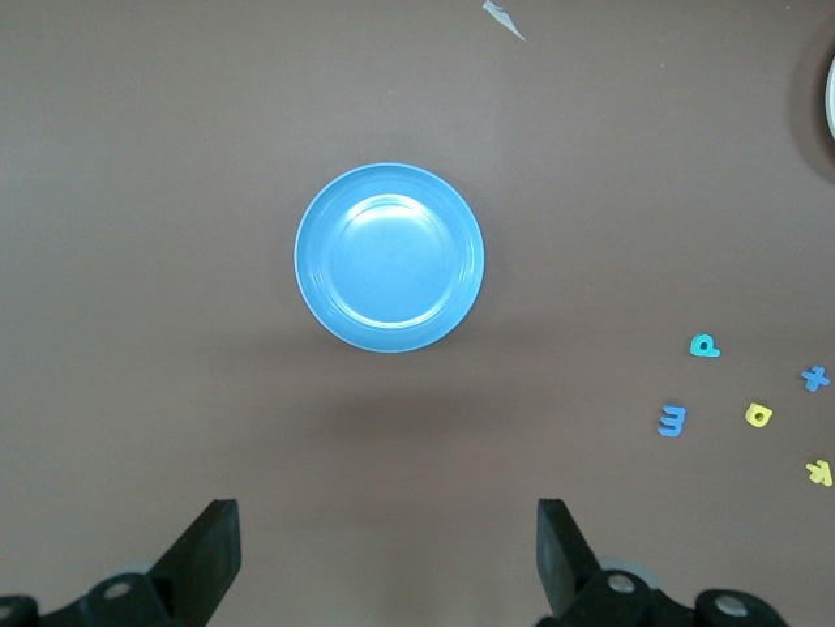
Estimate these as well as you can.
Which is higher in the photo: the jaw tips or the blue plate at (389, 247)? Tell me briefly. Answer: The blue plate at (389, 247) is higher in the photo.
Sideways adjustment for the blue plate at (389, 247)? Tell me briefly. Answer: It's 1.0 in to the left.
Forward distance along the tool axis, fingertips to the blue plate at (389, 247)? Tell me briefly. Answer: Approx. 15.4 in.
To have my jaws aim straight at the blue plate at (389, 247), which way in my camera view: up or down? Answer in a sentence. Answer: It has to go up to point at the blue plate at (389, 247).
